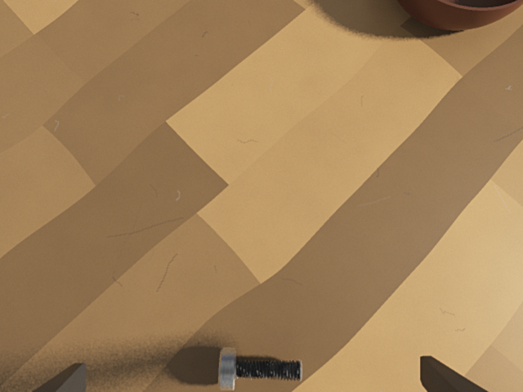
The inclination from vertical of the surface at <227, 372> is 87 degrees.
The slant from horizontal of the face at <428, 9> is 82 degrees.
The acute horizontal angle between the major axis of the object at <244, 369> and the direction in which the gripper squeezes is 2 degrees.
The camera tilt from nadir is 14 degrees.
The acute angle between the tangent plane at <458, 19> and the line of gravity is 8 degrees.
